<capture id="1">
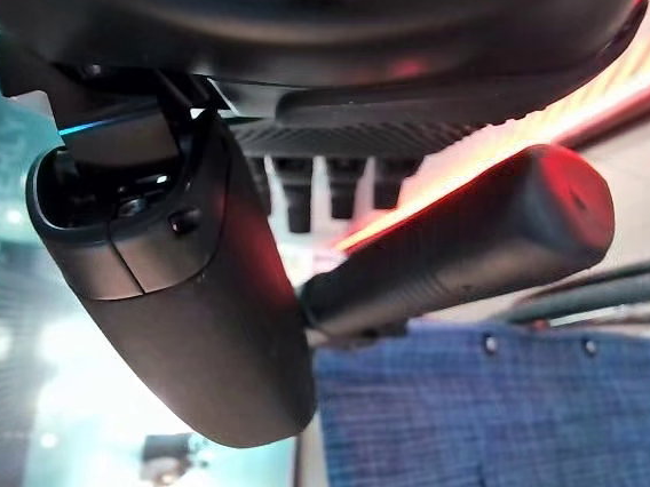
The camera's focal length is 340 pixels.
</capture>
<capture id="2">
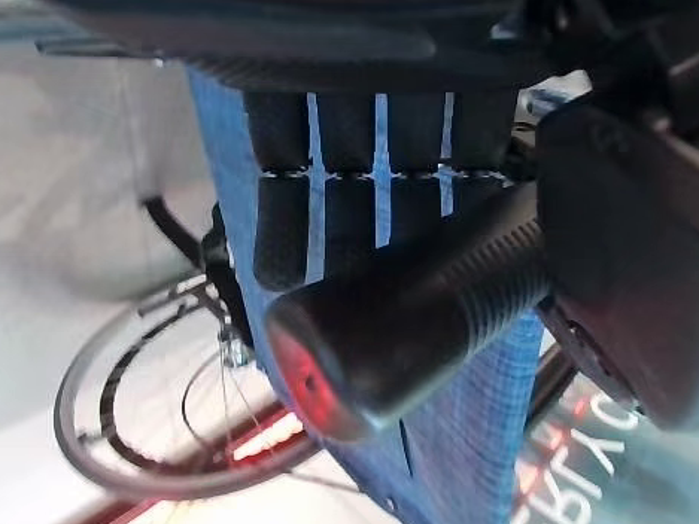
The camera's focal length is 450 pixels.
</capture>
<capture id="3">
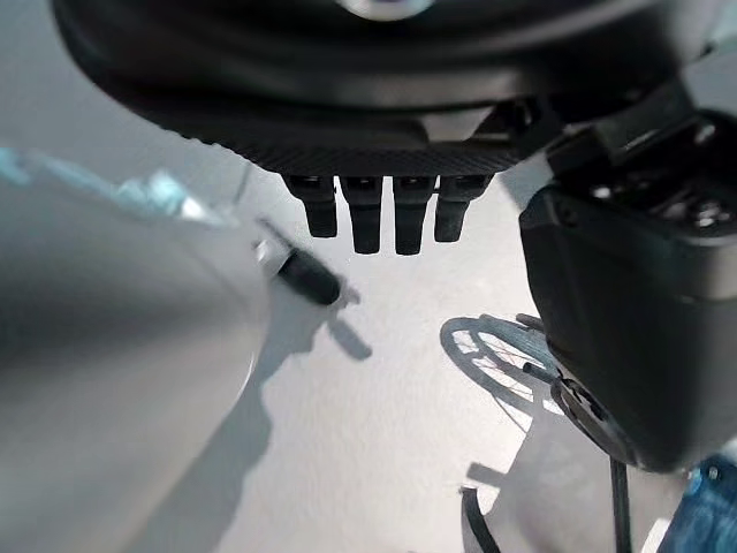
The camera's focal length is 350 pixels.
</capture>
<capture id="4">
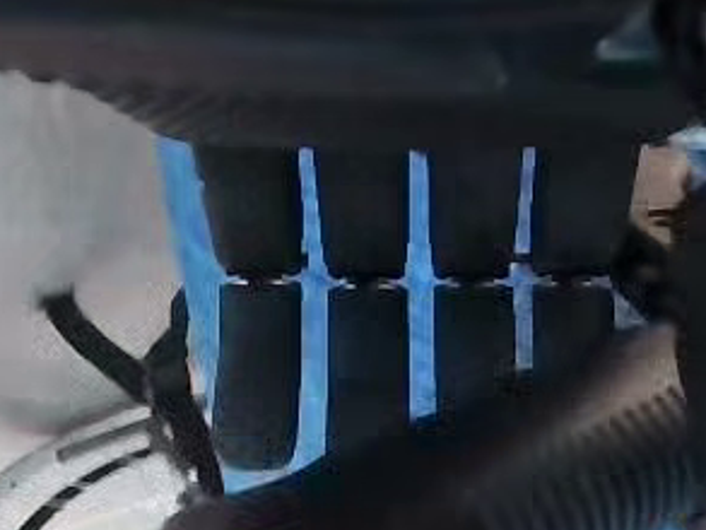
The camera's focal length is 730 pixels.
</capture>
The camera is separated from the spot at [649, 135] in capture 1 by 70.8 cm.
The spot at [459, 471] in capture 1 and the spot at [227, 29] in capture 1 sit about 23.9 cm from each other.
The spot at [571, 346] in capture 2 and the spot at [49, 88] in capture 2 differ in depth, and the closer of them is the spot at [571, 346] in capture 2.
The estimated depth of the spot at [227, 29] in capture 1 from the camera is 4.2 cm.
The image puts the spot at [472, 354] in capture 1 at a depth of 24.4 cm.
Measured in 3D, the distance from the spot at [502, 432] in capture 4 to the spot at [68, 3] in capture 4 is 6.0 cm.
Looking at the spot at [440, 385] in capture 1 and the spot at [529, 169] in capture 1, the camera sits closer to the spot at [529, 169] in capture 1.
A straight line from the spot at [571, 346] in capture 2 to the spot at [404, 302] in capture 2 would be 4.2 cm long.
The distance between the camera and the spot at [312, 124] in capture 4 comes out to 7.8 cm.
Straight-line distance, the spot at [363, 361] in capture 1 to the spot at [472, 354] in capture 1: 8.8 cm.
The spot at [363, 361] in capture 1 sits 20.9 cm from the camera.
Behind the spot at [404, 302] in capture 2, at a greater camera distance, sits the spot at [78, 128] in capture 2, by 63.2 cm.
